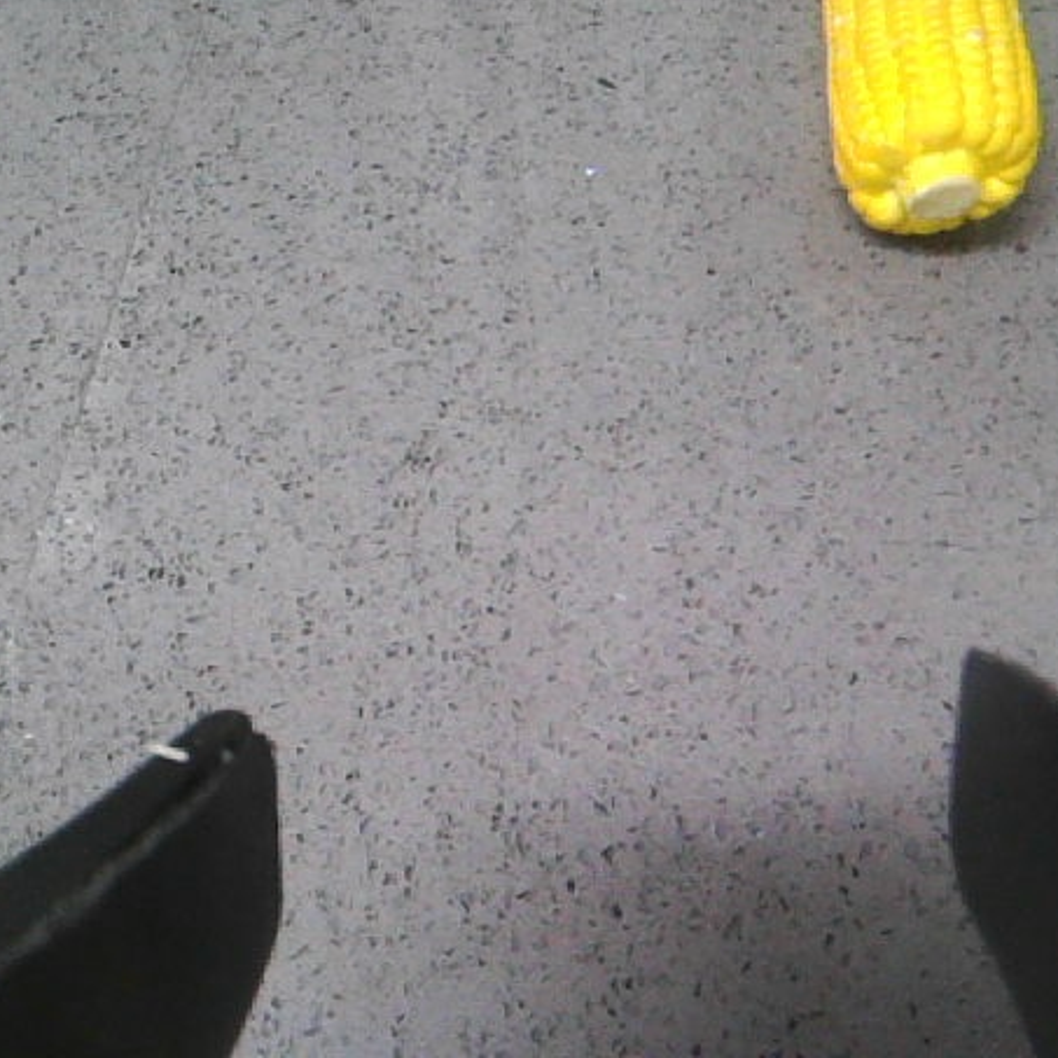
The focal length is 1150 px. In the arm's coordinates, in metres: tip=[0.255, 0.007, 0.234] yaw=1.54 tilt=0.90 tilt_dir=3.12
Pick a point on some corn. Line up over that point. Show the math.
Corn: at (937, 124)
Where the gripper would land: (643, 971)
Gap right in the picture ≈ 0.077 m
Gap up in the picture ≈ 0.178 m
Picture right, in the arm's axes = (cos(yaw), sin(yaw)) = (cos(1.54), sin(1.54)) = (0.031, 1.000)
Picture up, in the arm's axes = (-sin(yaw), cos(yaw)) = (-1.000, 0.031)
Move = gap right * picture right + gap up * picture up = 0.077 * (0.031, 1.000) + 0.178 * (-1.000, 0.031) = (-0.176, 0.083) m
New position = tip + move = (0.255, 0.007) + (-0.176, 0.083) = (0.079, 0.090) m
Distance to move = sqrt((-0.176)^2 + 0.083^2) = 0.195 m
Lined up before the move (within 0.02 m)? 0.195 >= 0.02, so no
